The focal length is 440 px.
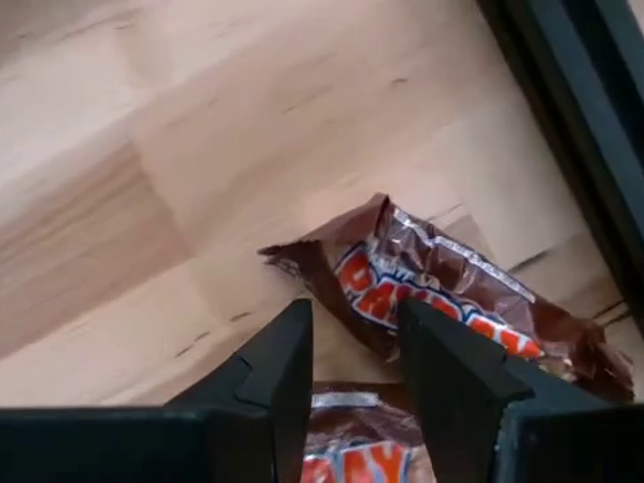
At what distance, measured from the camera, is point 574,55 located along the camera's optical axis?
0.102 meters

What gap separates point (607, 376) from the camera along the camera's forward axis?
0.109 meters

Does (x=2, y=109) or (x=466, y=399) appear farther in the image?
(x=2, y=109)

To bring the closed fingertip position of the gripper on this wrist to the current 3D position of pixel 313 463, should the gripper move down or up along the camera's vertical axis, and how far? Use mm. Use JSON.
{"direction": "down", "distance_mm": 41}

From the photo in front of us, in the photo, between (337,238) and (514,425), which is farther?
(337,238)

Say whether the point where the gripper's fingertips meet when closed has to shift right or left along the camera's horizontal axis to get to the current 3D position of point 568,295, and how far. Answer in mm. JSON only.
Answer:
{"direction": "right", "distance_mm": 57}

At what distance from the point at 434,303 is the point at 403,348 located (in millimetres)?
14

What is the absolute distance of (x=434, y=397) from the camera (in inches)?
3.28

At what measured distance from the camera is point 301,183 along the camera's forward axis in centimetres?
12.1

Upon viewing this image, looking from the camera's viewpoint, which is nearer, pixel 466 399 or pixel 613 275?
pixel 466 399

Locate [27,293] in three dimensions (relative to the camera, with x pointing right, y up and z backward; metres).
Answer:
(-0.087, -0.015, -0.128)

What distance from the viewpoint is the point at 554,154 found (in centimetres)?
11.6

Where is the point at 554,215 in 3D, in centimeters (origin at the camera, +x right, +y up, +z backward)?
(6.3, 0.7, -11.8)

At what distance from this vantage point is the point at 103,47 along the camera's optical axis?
12.1 centimetres

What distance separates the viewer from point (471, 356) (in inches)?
2.88

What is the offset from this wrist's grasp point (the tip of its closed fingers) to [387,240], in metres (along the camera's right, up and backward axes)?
(0.006, 0.019, -0.001)

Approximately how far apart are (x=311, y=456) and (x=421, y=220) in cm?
7.0

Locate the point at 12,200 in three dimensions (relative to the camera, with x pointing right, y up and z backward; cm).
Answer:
(-9.0, 1.2, -12.6)

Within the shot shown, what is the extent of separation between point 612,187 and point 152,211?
0.121 metres

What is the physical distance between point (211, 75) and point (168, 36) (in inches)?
0.63

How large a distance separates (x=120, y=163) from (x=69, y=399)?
7.3cm

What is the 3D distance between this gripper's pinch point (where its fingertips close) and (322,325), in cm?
1.8

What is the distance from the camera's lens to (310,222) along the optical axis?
0.400ft

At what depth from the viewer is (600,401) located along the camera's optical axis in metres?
0.061

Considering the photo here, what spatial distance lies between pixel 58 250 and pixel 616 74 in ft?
0.509
